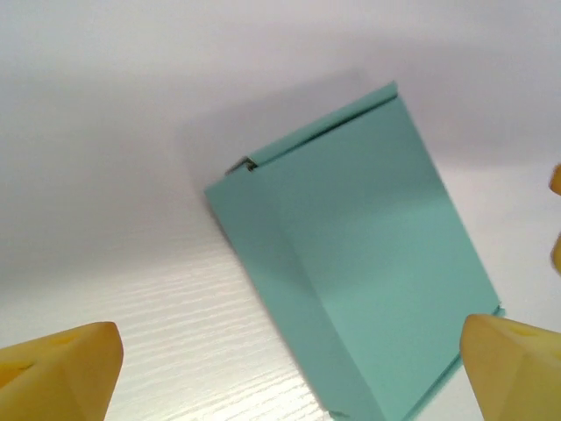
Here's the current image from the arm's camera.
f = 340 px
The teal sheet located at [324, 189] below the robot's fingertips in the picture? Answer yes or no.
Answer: no
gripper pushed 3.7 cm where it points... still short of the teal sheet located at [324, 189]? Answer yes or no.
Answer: yes
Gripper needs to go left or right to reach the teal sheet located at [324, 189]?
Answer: right
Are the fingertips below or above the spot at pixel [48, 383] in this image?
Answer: above
